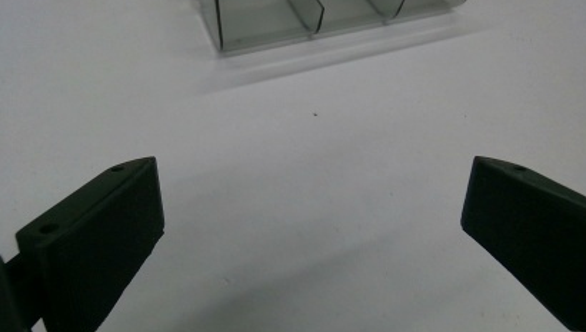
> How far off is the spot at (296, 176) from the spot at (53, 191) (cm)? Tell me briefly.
That's roughly 11.1 cm.
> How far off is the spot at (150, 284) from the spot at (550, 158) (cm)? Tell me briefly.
That's roughly 22.1 cm.
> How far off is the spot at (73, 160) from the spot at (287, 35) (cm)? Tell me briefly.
That's roughly 14.1 cm.
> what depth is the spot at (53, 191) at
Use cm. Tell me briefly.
Maybe 13.8 cm.
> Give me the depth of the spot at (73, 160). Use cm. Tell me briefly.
Somewhere near 14.6 cm.
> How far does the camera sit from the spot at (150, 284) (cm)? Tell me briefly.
12.5 cm.
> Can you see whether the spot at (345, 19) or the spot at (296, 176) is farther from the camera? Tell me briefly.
That would be the spot at (345, 19).
